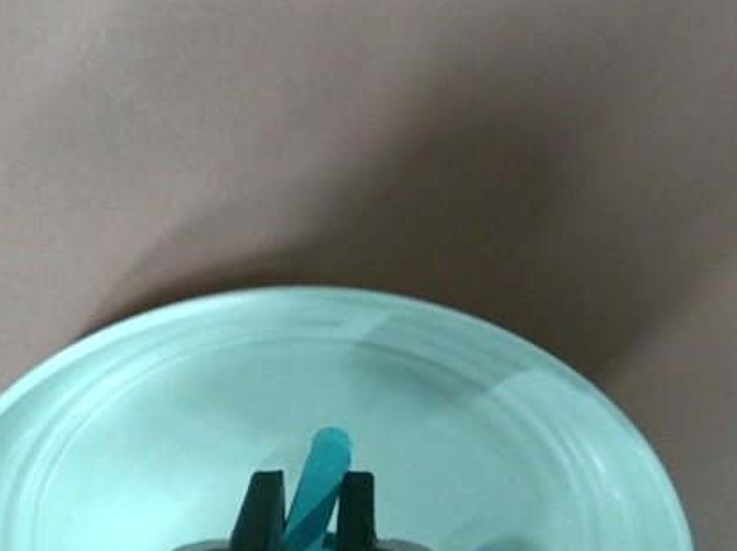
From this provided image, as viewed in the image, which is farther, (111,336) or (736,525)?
(736,525)

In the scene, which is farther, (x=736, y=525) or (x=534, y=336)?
(x=736, y=525)

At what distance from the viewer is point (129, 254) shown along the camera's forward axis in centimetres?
16.6

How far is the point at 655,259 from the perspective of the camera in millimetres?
173

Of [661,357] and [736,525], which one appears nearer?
[661,357]

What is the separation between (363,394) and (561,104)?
85mm

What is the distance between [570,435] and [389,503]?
0.052 metres

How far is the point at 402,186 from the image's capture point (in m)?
0.164

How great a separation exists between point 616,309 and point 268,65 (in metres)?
0.105

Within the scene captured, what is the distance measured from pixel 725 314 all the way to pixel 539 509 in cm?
7.1

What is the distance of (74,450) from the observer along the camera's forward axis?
176 mm

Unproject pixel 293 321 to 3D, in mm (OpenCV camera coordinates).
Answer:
(-17, 10, 155)

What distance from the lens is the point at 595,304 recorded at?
0.177m

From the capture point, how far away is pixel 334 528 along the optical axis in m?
0.151

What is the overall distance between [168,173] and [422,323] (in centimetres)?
6.8

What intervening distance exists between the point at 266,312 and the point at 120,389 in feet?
0.152

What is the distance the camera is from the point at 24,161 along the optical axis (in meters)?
0.157

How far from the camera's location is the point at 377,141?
160 millimetres

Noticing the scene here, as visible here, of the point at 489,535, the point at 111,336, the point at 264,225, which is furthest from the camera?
the point at 489,535

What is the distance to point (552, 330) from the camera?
0.179 meters

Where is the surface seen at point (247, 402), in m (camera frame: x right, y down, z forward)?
(-0.031, 0.032, 0.175)

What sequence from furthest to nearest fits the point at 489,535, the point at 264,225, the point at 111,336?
1. the point at 489,535
2. the point at 264,225
3. the point at 111,336

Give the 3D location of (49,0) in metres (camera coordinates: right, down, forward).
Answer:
(-0.069, -0.059, 0.145)
